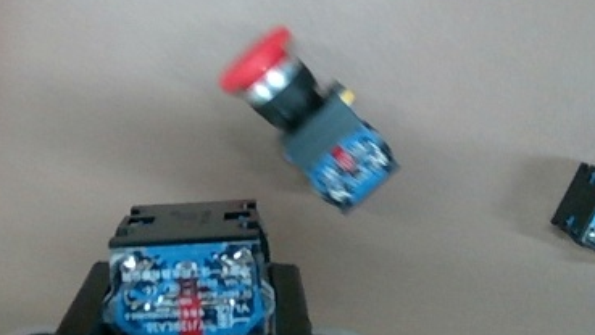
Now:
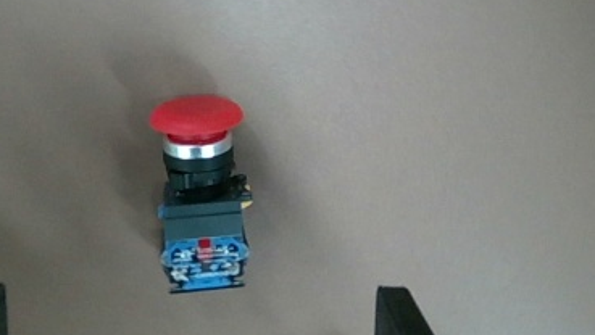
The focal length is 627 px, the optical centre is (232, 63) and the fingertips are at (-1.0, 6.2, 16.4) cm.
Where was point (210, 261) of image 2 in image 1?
[354, 164]
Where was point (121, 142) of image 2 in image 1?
[223, 128]
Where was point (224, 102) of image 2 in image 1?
[267, 31]
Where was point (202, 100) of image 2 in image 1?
[252, 46]
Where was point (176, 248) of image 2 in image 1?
[319, 173]
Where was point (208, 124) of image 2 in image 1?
[263, 55]
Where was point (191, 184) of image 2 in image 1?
[290, 114]
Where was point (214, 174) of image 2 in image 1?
[304, 94]
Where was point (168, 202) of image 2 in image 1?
[285, 143]
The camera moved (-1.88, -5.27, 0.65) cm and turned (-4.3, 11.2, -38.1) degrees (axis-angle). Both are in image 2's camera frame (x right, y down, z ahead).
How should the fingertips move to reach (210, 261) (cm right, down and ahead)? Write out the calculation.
In image 1: (354, 164)
Lens distortion: small
Corrected for the turn = (354, 164) rotated by (4.3, -11.2, 38.1) degrees = (167, 132)
Parallax in y = 132 − 261 = -129 px
Pixels from centre = 132 − 63 = 69 px
Depth = (focal length × move down − pixels from centre × move ahead) / parallax = (627 × (-5.27) − 69 × 0.65) / (-129) = (-3304.29 − 44.85) / (-129) = -3349.14 / (-129) = 26.0 cm
Right of the camera = (x − centre x) × depth / focal length = (210 − 232) × 26.0 / 627 = -0.9 cm
Down from the camera = (y − centre y) × depth / focal length = (261 − 63) × 26.0 / 627 = 8.2 cm
From the fingertips = (right, down, depth) − fingertips = (-0.9, 8.2, 26.0) − (-1.0, 6.2, 16.4) = (0.1, 2.0, 9.6) cm
Is that point where the fingertips would close? no
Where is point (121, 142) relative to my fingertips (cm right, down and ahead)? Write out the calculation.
In image 1: (223, 128)
Lens distortion: small
Corrected for the turn = (223, 128) rotated by (4.3, -11.2, 38.1) degrees = (84, 25)
Parallax in y = 25 − 142 = -117 px
Pixels from centre = 25 − 63 = -38 px
Depth = (focal length × move down − pixels from centre × move ahead) / parallax = (627 × (-5.27) − (-38) × 0.65) / (-117) = (-3304.29 − (-24.7)) / (-117) = -3279.59 / (-117) = 28.0 cm
Right of the camera = (x − centre x) × depth / focal length = (121 − 232) × 28.0 / 627 = -5.0 cm
Down from the camera = (y − centre y) × depth / focal length = (142 − 63) × 28.0 / 627 = 3.5 cm
From the fingertips = (right, down, depth) − fingertips = (-5.0, 3.5, 28.0) − (-1.0, 6.2, 16.4) = (-4.0, -2.7, 11.6) cm
Is that point where the fingertips would close? no
